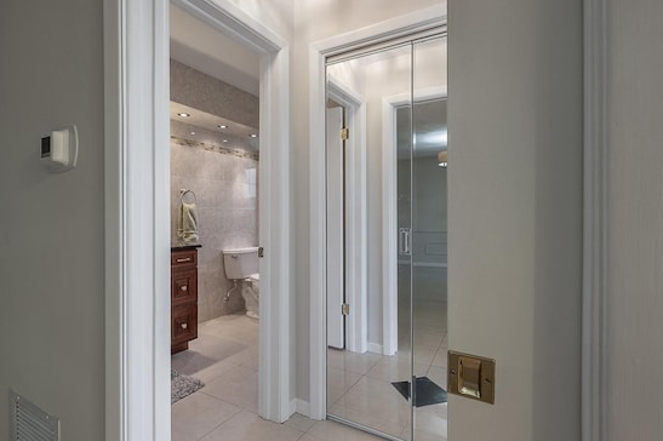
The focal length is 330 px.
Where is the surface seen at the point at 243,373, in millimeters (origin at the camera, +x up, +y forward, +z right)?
(-1222, 2670, -697)

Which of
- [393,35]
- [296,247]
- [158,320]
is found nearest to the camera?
[158,320]

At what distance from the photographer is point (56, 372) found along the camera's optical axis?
1.20 m

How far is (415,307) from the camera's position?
2104 mm

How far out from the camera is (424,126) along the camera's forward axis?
2071 mm

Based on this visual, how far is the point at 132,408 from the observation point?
97 cm

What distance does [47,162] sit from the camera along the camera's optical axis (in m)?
1.17

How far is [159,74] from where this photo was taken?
40.9 inches

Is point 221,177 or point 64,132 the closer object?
point 64,132

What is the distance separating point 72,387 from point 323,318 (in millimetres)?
1199

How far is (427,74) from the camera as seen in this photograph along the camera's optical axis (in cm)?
198

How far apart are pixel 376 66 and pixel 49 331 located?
211 cm

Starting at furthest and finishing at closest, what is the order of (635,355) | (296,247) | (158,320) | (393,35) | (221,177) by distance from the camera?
(221,177), (296,247), (393,35), (158,320), (635,355)

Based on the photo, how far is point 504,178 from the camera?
1.50 feet

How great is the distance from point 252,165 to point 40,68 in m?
3.53

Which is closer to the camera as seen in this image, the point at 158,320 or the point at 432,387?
the point at 158,320

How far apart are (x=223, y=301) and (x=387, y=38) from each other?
3.59 meters

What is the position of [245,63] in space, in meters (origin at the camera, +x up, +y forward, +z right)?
(1.46, 3.05, -0.79)

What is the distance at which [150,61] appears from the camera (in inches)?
40.1

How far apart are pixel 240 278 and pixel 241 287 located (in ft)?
0.93

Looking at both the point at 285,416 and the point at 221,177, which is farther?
the point at 221,177

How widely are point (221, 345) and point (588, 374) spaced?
3379 millimetres

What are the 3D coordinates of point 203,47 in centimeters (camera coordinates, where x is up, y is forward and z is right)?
(145, 278, -107)
